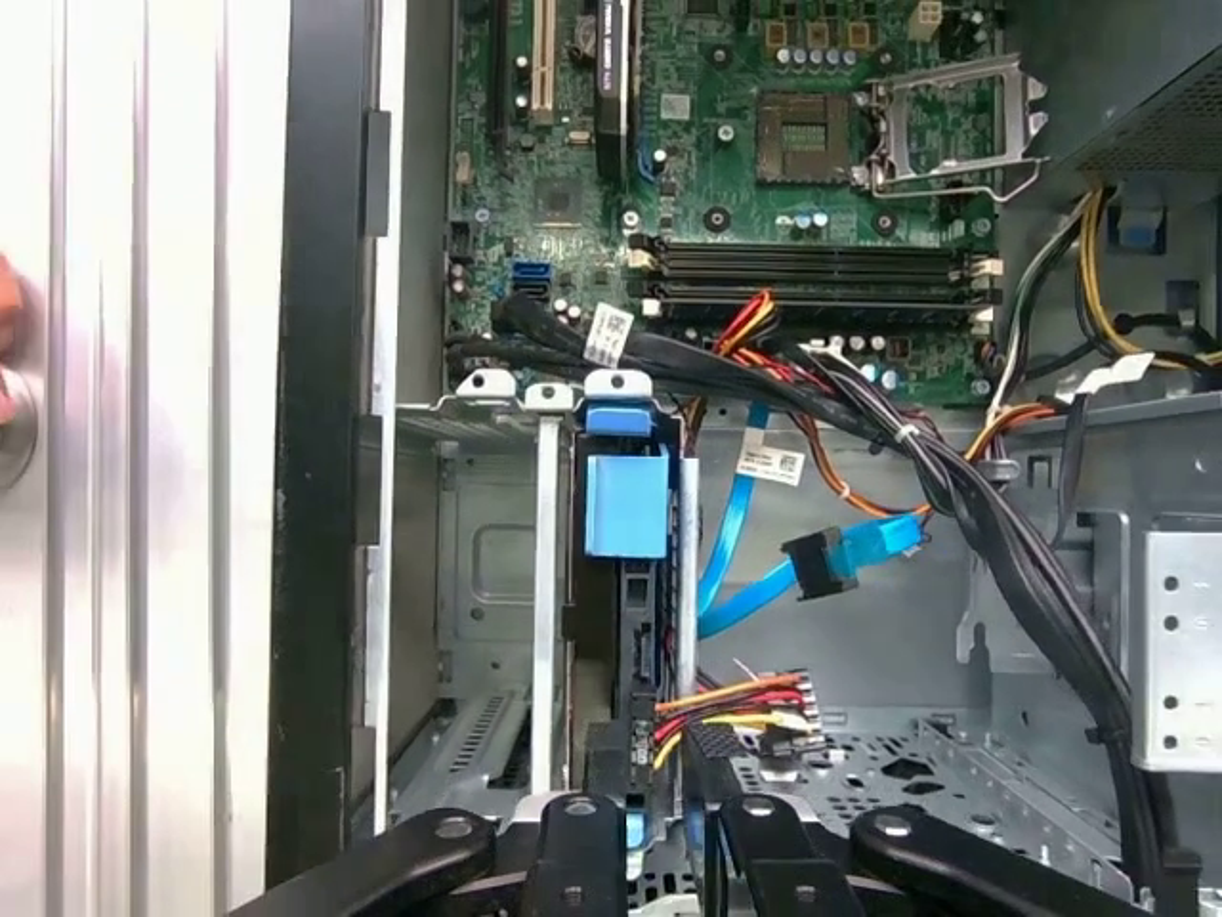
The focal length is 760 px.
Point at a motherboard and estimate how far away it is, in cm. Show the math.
Pixel: (659, 153)
Edge pixels: (452, 190), (994, 203)
Size in the image = sqrt((994 - 452)**2 + (203 - 190)**2) = 542 px
True size ~ 24.2 cm
Distance = focal length * true size / size in the image = 760 * 24.2 / 542 = 33.9 cm
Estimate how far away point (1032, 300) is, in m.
0.332
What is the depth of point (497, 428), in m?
0.265
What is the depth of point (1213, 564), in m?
0.190
